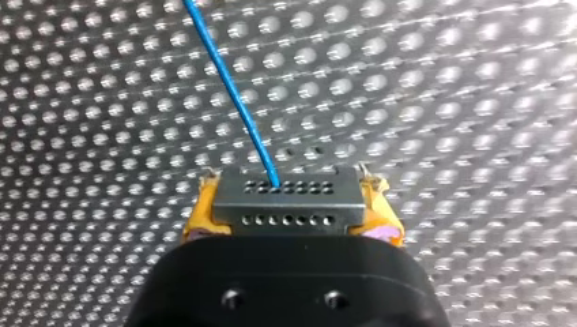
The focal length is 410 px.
Input: hey which is further back, the surface at <138, 247> or the surface at <493, 270>
a) the surface at <138, 247>
b) the surface at <493, 270>
Output: a
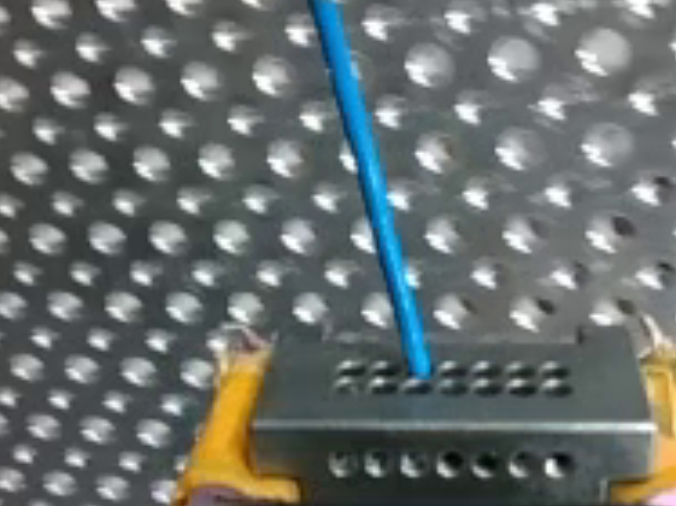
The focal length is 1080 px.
Input: hey which is further back, the surface at <475, 48> or the surface at <45, 139>
a) the surface at <475, 48>
b) the surface at <45, 139>
Output: b
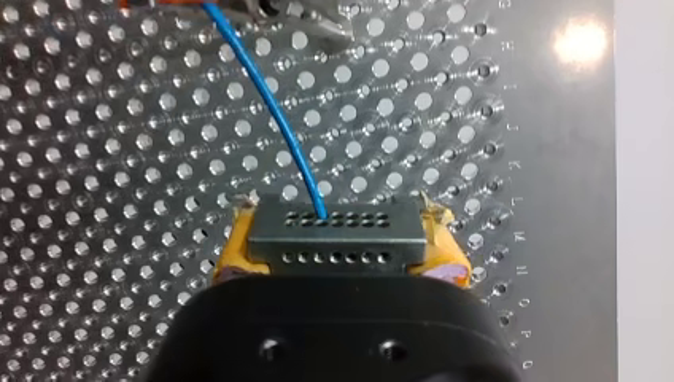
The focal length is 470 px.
Input: hey which is further back, the surface at <606, 339> or the surface at <377, 307>
a) the surface at <377, 307>
b) the surface at <606, 339>
Output: b
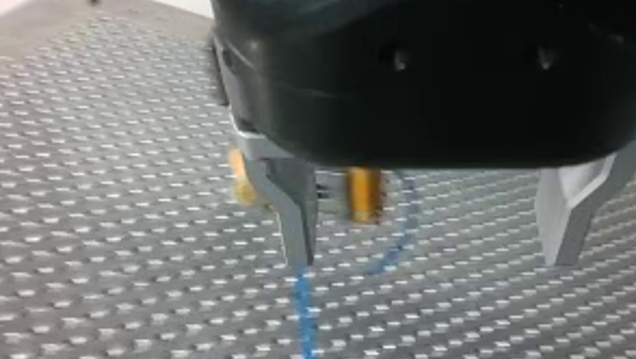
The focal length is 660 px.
Input: hey which is further back, the surface at <232, 344> or the surface at <228, 148>
a) the surface at <232, 344>
b) the surface at <228, 148>
Output: b
